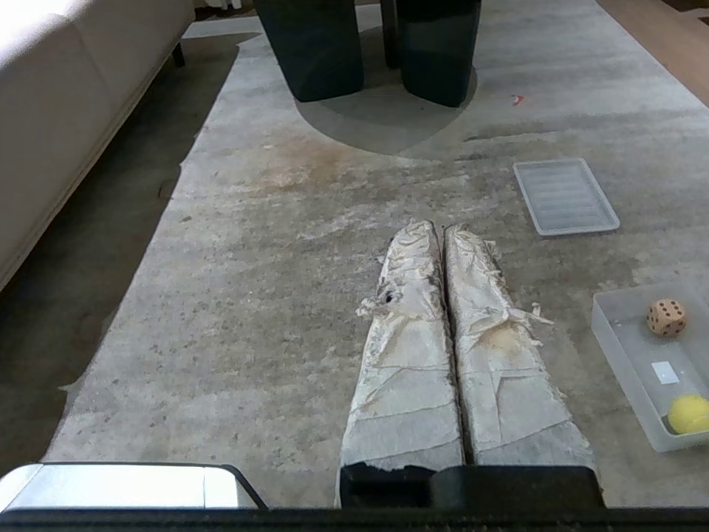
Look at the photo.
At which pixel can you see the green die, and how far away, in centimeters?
I can't tell, because I don't see any green die.
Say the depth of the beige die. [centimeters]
77.0 cm.
